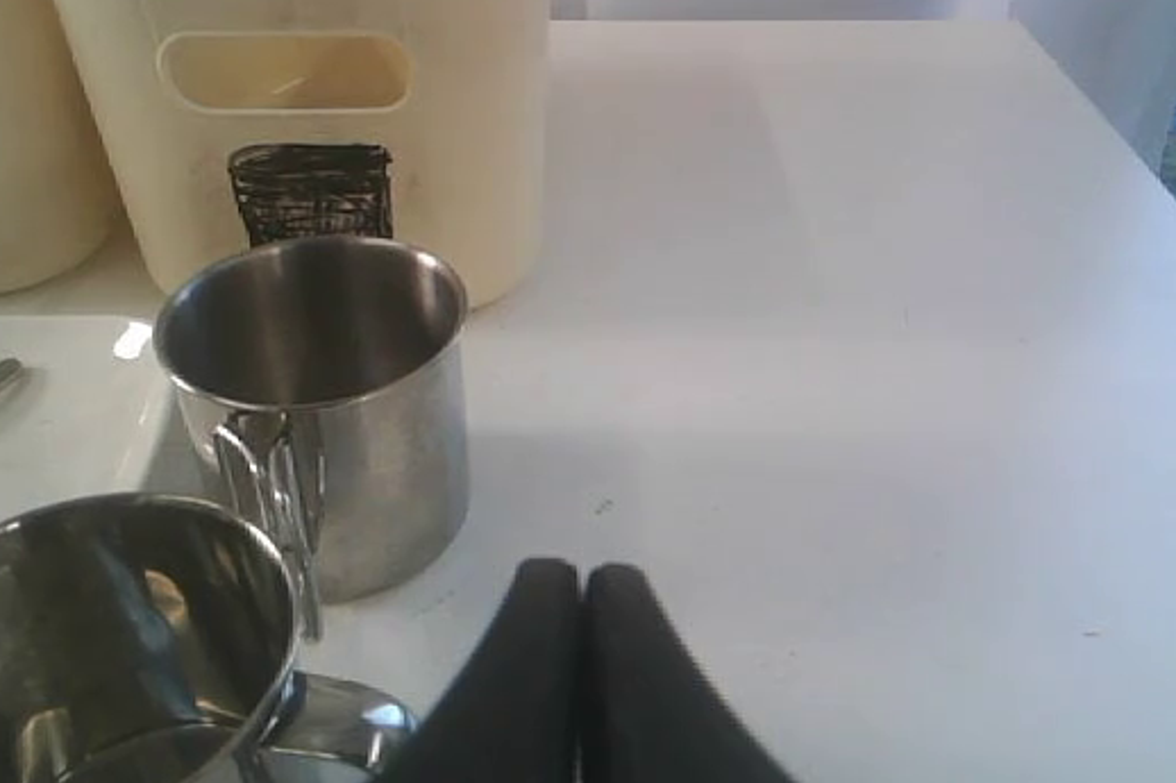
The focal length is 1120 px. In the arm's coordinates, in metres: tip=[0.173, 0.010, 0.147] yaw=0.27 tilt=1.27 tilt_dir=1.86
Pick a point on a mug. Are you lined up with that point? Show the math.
Mug: pixel (307, 355)
Going straight down, the gripper lands: below the image
Gap right in the image ~ -0.100 m
Gap up in the image ~ 0.228 m
Image right, in the arm's axes = (cos(yaw), sin(yaw)) = (cos(0.27), sin(0.27)) = (0.964, 0.267)
Image up, in the arm's axes = (-sin(yaw), cos(yaw)) = (-0.267, 0.964)
Move = gap right * image right + gap up * image up = -0.100 * (0.964, 0.267) + 0.228 * (-0.267, 0.964) = (-0.157, 0.193) m
Target = tip + move = (0.173, 0.010) + (-0.157, 0.193) = (0.016, 0.203) m
Length of the move = sqrt((-0.157)**2 + 0.193**2) = 0.249 m
Lined up (within 0.02 m)? 0.249 >= 0.02, so no
